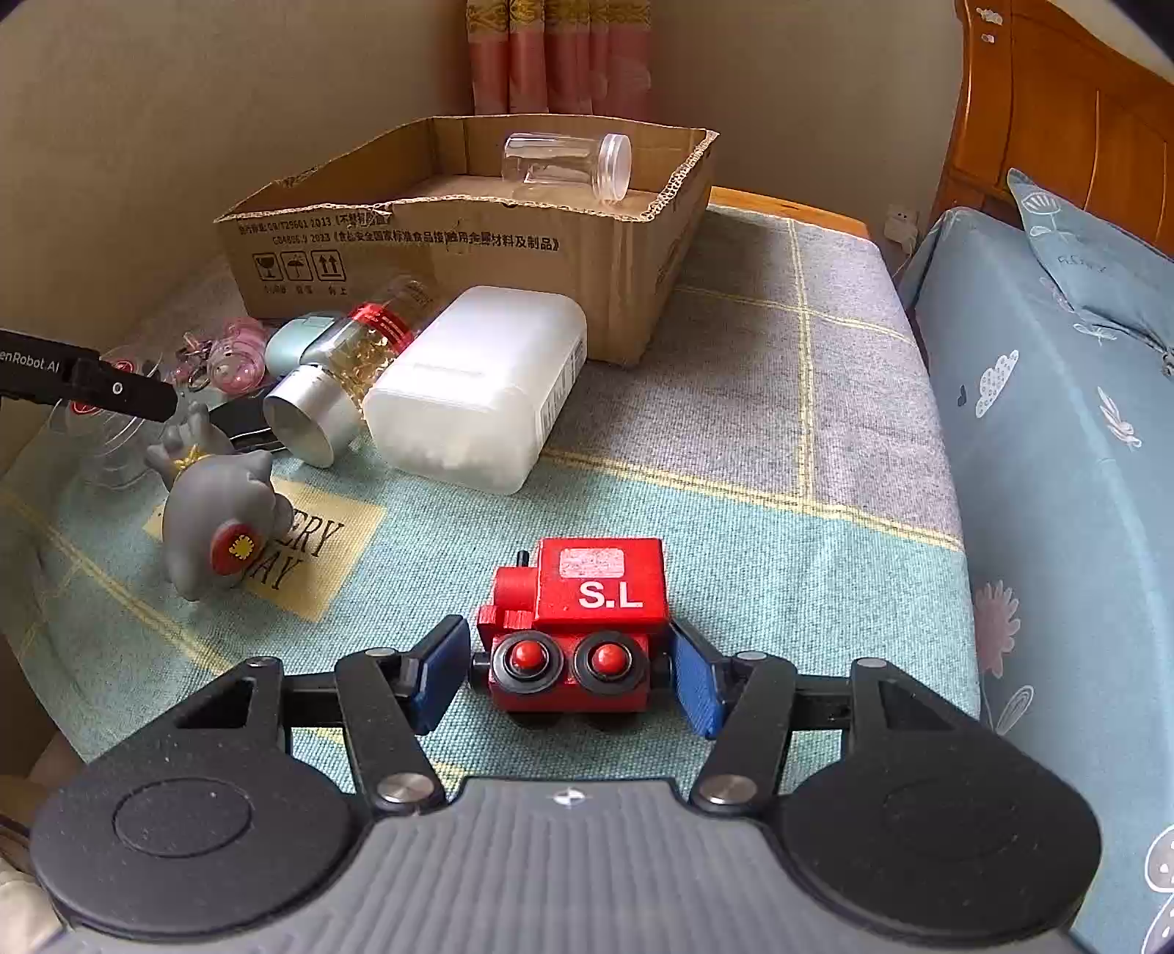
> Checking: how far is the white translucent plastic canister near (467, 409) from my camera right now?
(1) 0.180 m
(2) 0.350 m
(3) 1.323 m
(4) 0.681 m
(1) 0.180 m
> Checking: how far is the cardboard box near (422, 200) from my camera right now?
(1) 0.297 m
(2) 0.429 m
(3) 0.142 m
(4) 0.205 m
(4) 0.205 m
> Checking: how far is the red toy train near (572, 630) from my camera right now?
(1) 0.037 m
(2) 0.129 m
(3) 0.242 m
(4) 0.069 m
(2) 0.129 m
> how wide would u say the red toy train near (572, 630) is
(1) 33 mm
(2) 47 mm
(2) 47 mm
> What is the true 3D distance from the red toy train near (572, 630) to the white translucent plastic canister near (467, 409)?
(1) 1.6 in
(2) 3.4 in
(2) 3.4 in
